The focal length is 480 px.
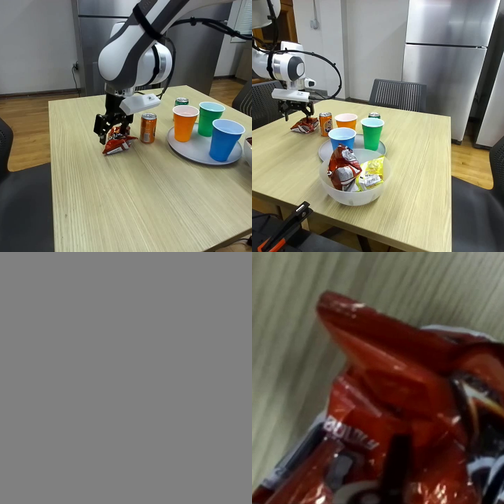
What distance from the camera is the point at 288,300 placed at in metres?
0.189

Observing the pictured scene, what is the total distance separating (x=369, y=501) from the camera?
0.114 m

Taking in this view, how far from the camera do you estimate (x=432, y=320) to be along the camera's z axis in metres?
0.189

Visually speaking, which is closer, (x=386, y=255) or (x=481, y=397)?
(x=481, y=397)

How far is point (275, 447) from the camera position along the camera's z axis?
0.695 ft

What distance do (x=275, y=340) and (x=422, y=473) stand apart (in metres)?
0.083

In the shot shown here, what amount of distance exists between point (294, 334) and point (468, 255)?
0.073 m

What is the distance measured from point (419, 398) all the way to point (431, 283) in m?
0.055

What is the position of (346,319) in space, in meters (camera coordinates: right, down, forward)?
(-0.009, -0.018, 0.152)

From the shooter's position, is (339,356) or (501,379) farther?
(339,356)

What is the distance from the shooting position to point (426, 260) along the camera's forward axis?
0.596ft

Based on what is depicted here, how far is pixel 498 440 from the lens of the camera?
149mm

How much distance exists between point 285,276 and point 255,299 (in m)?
0.014

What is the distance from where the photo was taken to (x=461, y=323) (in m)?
0.189

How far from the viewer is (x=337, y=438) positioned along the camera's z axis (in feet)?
0.530

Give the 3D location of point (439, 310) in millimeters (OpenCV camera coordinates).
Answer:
(24, -27, 187)

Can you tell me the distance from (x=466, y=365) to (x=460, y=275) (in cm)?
4.8

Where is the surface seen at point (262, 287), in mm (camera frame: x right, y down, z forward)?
(-42, -33, 188)

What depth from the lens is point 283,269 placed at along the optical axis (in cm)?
18.6

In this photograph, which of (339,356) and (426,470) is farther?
(339,356)

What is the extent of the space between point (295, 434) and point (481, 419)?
0.091 m
